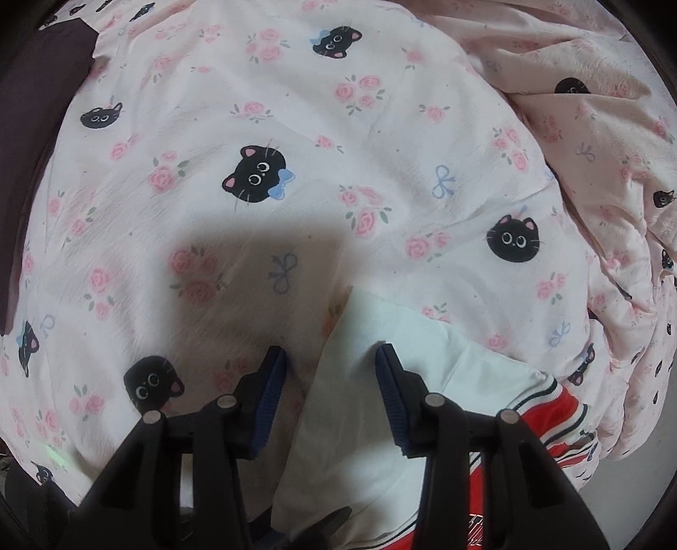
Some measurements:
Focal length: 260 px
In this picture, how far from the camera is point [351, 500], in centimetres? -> about 10.7 cm
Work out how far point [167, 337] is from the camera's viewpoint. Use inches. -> about 3.8 in
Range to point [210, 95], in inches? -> about 4.1 in
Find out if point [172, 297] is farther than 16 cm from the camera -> no
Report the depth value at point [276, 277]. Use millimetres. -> about 109 mm
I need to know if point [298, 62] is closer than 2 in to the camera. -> no
